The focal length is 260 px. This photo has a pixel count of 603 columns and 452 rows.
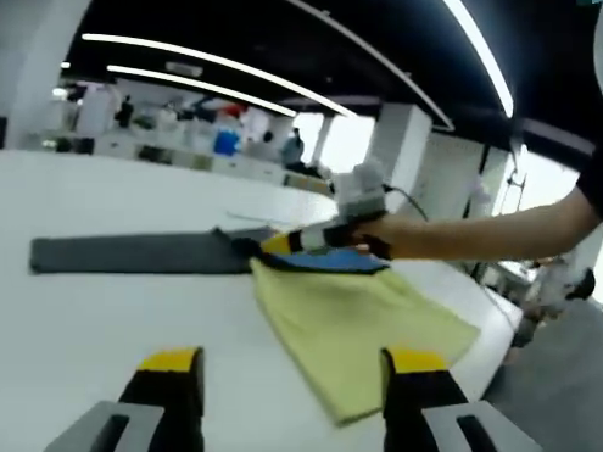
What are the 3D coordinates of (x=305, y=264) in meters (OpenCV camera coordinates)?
(0.006, 0.063, 0.420)

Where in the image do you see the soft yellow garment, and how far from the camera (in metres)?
(359, 327), 0.304 metres

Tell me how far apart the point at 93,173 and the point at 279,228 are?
1.910ft

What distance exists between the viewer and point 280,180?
2.822 meters

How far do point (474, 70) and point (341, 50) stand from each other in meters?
1.997

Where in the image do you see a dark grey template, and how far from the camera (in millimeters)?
[128,252], 288 millimeters

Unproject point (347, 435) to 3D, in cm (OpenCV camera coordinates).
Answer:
(3.8, 15.7, 14.6)

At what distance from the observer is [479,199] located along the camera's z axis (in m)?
1.028

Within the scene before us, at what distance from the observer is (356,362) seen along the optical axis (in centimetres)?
23.6

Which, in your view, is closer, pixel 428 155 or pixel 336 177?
pixel 336 177

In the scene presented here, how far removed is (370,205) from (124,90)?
679.7 cm

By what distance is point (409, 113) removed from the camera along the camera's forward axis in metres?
4.193

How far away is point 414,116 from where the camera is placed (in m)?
4.211

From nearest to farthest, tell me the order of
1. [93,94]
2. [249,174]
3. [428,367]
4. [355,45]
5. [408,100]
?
[428,367], [93,94], [249,174], [355,45], [408,100]

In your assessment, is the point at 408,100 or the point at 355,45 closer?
the point at 355,45

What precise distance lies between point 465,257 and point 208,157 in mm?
2577

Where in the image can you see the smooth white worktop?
[0, 321]

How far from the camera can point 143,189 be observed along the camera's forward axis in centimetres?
57.6

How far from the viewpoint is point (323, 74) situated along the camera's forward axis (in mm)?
4396

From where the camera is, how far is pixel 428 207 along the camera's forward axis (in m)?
4.657
